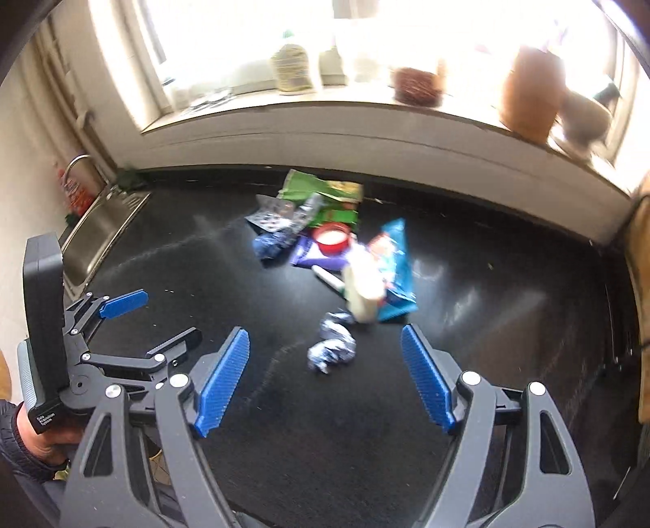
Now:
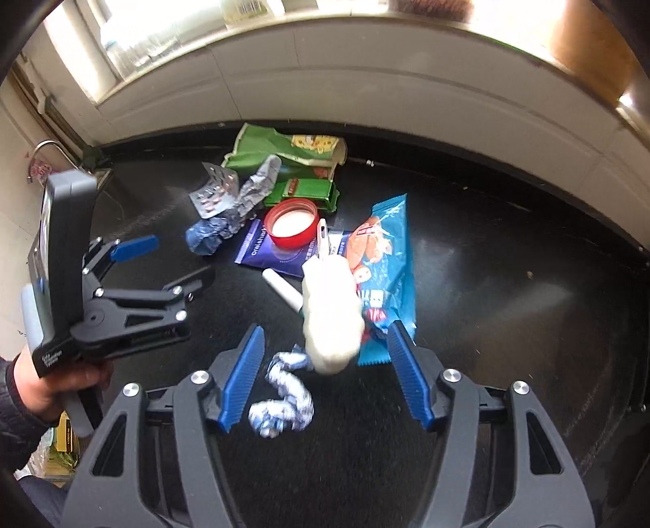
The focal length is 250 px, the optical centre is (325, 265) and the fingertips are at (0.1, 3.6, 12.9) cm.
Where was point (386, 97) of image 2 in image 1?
[391, 157]
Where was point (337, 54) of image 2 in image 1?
[361, 127]
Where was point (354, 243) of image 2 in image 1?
[374, 247]
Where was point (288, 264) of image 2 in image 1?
[330, 263]
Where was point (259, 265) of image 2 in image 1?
[310, 264]
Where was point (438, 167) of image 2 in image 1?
[424, 202]
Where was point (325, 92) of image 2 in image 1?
[351, 151]
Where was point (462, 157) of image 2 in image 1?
[440, 195]
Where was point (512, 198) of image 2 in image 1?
[477, 219]
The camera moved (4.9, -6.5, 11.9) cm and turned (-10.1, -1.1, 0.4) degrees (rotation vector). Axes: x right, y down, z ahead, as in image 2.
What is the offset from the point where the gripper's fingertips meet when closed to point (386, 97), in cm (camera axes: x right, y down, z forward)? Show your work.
In image 1: (391, 157)
Lens distortion: too large to triangulate
Depth ~ 21.0 cm
Right of the camera ~ 6.3 cm
Down from the camera ~ -17.3 cm
Offset = (right, down, depth) - fingertips = (6.3, -17.3, 21.0) - (0.1, 3.6, 12.9) = (6.2, -20.9, 8.1) cm
Between the fingers? no
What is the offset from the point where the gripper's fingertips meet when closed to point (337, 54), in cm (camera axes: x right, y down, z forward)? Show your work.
In image 1: (361, 127)
Lens distortion: too large to triangulate
Depth ~ 18.2 cm
Right of the camera ~ 1.2 cm
Down from the camera ~ -21.0 cm
Offset = (right, down, depth) - fingertips = (1.2, -21.0, 18.2) - (0.1, 3.6, 12.9) = (1.1, -24.6, 5.3) cm
Between the fingers? no
